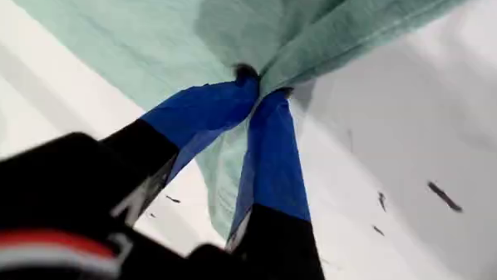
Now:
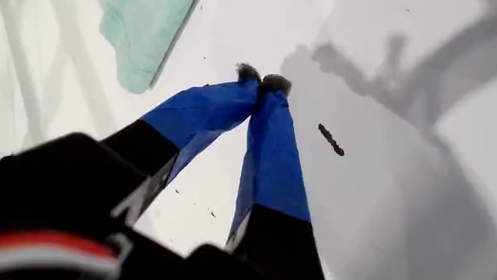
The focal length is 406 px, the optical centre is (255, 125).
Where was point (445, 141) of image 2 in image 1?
out of view
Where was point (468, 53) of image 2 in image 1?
out of view
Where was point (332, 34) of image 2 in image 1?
[465, 116]
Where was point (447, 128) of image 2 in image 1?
out of view
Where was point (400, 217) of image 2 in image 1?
out of view
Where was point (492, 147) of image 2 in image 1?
out of view
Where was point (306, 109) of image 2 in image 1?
[427, 176]
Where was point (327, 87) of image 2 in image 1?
[454, 159]
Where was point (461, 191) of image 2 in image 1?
out of view
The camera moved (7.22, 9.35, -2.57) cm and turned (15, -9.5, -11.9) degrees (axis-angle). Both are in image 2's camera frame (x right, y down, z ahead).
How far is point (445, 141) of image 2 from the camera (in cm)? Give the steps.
Same point in image 1: out of view, so can't triangulate
Estimated depth ~ 14.4 cm
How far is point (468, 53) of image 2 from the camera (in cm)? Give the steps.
Same point in image 1: out of view, so can't triangulate
Estimated depth ~ 13.3 cm
